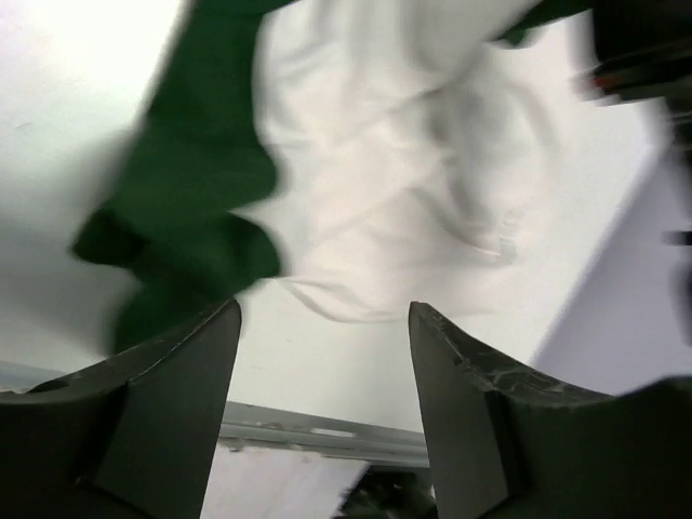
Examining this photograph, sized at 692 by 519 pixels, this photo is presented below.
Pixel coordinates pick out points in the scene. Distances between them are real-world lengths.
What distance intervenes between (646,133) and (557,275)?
0.286 metres

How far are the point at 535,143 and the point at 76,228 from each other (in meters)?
0.494

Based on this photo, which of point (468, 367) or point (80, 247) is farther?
point (80, 247)

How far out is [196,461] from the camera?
109 mm

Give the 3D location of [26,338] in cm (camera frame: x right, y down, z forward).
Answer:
(-19.2, 4.6, 25.8)

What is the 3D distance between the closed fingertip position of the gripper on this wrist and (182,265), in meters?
0.170

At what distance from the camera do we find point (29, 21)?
0.684 ft

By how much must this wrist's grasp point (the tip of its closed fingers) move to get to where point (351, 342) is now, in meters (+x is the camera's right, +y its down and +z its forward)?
(0.020, 0.065, 0.294)

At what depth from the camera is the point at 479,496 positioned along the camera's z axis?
78 millimetres

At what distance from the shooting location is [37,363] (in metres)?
0.267

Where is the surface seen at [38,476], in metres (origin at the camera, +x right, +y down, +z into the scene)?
(-0.041, 0.029, 0.057)

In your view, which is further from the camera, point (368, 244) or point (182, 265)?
point (368, 244)

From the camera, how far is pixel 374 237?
1.333 ft

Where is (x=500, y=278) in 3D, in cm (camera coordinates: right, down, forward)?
(22.2, 2.0, 58.1)

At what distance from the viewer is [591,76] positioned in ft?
0.891

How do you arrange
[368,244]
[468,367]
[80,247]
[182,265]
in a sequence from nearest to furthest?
[468,367], [80,247], [182,265], [368,244]

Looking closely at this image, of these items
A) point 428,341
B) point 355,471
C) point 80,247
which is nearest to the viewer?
point 428,341

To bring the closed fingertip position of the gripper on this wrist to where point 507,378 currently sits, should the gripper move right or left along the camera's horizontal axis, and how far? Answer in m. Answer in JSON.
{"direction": "right", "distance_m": 0.037}

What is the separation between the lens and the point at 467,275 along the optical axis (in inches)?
20.79

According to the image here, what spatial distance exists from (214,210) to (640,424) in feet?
0.890

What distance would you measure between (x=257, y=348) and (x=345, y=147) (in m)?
0.187

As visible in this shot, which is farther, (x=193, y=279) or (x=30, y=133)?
(x=193, y=279)

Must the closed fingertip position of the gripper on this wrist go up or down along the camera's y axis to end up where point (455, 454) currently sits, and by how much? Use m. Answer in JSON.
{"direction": "down", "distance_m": 0.025}

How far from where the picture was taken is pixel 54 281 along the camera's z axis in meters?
0.256

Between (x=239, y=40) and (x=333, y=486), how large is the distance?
1.577ft

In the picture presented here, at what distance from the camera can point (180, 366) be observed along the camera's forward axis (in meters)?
0.097

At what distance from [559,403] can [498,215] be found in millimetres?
498
